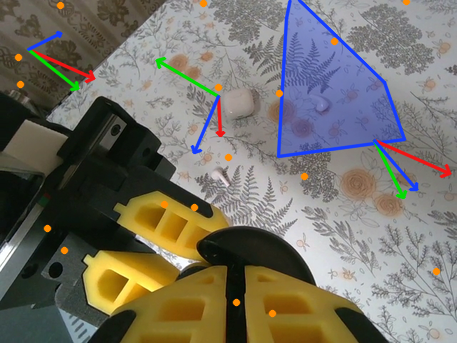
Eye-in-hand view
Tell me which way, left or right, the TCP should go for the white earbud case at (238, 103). Right, as far as I can tell.
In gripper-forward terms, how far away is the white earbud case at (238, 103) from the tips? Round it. 35 centimetres forward.
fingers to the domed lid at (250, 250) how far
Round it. That's about 1 centimetre.
